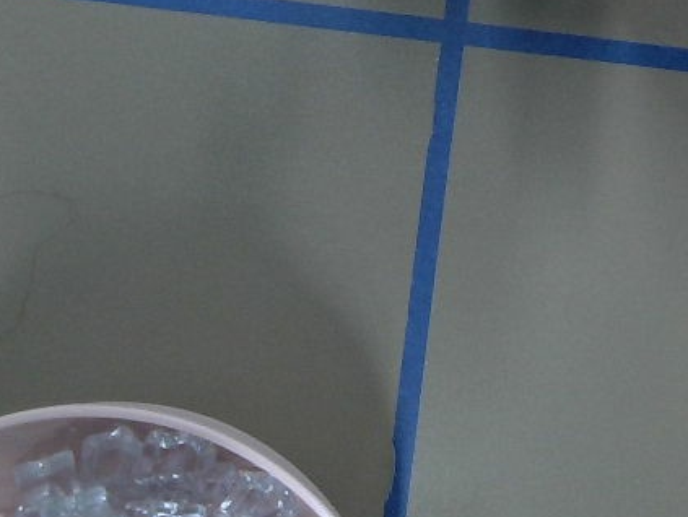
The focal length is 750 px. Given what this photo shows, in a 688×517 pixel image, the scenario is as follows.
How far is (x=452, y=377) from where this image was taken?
0.33 m

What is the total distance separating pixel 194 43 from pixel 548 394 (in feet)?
0.72

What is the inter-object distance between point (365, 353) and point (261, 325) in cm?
4.7

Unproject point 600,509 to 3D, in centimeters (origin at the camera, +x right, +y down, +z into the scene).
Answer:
(11.5, 11.2, 33.5)

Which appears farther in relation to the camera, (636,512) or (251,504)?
(636,512)

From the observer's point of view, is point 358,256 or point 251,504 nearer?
point 251,504

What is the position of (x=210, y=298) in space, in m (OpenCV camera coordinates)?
(-0.058, 0.017, 0.330)

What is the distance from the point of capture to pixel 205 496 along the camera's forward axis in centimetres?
29.8

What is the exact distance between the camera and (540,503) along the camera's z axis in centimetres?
33.4

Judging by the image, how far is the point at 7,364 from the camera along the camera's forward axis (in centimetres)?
33.1

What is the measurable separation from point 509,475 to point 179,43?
0.24 metres

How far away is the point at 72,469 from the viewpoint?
0.967 ft

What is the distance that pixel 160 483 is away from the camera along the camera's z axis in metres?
0.29

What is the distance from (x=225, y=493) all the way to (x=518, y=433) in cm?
13.0

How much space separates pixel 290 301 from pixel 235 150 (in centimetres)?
7.0

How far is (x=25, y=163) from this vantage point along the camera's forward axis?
12.88 inches

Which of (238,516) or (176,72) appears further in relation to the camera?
(176,72)

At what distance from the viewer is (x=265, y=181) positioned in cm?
32.8

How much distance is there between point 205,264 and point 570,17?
192 millimetres

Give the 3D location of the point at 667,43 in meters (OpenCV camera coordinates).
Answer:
(0.141, -0.094, 0.326)

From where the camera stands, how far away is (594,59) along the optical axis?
1.069 ft
